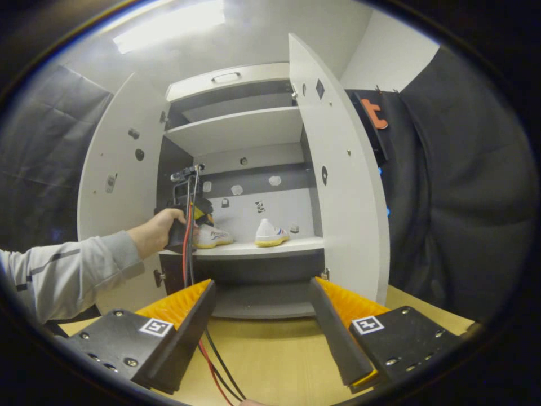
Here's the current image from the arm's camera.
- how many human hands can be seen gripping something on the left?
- there's one hand.
- I want the one farther from the camera, pixel (397, 270) or pixel (214, 99). Answer in a sentence.
- Pixel (397, 270) is further away.
- depth from camera for the shoe cabinet @ (238, 129)
Use cm. Tell me briefly.
- Approximately 60.3cm.
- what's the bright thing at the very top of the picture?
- a ceiling light
- If you measured straight from pixel (141, 299) to the shoe cabinet @ (238, 129) with a ruler, what would you get? Use cm. Tell me briefly.
- Around 68.0cm.
- What's the camera's distance to pixel (386, 242)? Use cm. Answer in a sentence.
- It's 15.6cm away.
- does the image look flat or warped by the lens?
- warped, like a fisheye
